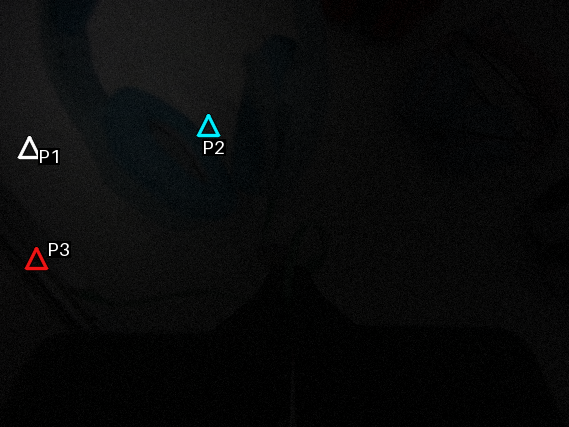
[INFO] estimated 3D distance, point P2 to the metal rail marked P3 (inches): 9
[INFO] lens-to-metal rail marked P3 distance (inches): 14
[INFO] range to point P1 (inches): 15
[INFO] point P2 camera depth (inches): 16
